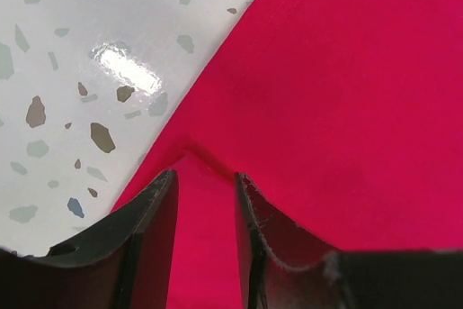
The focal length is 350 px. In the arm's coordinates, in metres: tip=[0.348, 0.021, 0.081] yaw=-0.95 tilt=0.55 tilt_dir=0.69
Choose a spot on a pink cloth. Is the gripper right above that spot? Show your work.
Pink cloth: at (353, 92)
Going straight down, the gripper lands at: (214, 127)
Error right in the image: about 0.082 m
Error up in the image: about 0.024 m
Image right, in the arm's axes = (cos(yaw), sin(yaw)) = (cos(-0.95), sin(-0.95)) = (0.582, -0.813)
Image up, in the arm's axes = (-sin(yaw), cos(yaw)) = (0.813, 0.582)
Move = error right * image right + error up * image up = 0.082 * (0.582, -0.813) + 0.024 * (0.813, 0.582) = (0.067, -0.053) m
Target = tip + move = (0.348, 0.021) + (0.067, -0.053) = (0.415, -0.032) m
Distance to move = sqrt(0.067^2 + (-0.053)^2) = 0.085 m
Lined up (within 0.02 m)? 0.085 >= 0.02, so no
